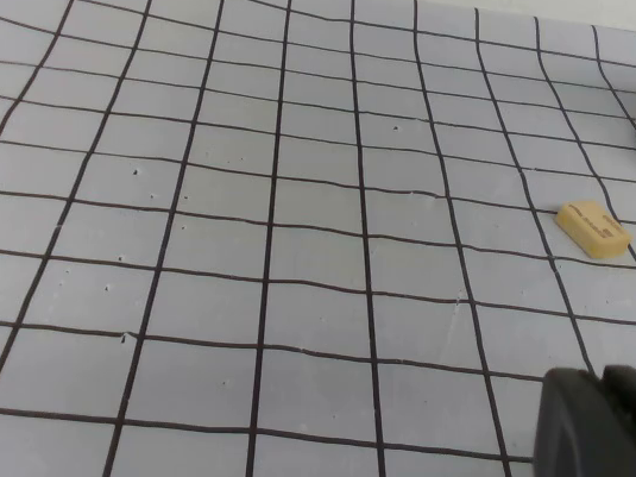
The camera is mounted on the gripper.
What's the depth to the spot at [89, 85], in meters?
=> Roughly 0.442 meters from the viewpoint.
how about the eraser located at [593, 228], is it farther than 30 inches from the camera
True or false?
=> false
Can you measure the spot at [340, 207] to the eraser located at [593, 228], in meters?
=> About 0.145 meters.
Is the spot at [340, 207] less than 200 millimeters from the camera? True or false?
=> false
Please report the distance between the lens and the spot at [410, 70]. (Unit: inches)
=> Approximately 20.8 inches.
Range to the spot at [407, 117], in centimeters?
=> Approximately 48.2 centimeters.
